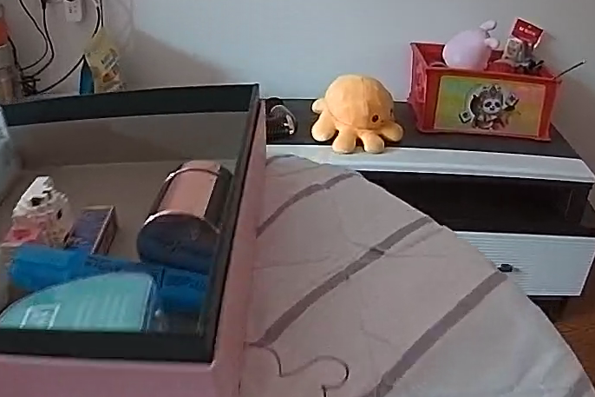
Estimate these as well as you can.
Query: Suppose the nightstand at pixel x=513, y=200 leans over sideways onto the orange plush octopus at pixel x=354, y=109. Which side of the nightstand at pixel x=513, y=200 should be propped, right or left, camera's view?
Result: left
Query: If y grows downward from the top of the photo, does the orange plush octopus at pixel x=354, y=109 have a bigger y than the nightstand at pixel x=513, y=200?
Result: no
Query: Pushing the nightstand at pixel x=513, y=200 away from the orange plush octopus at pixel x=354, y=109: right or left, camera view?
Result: right
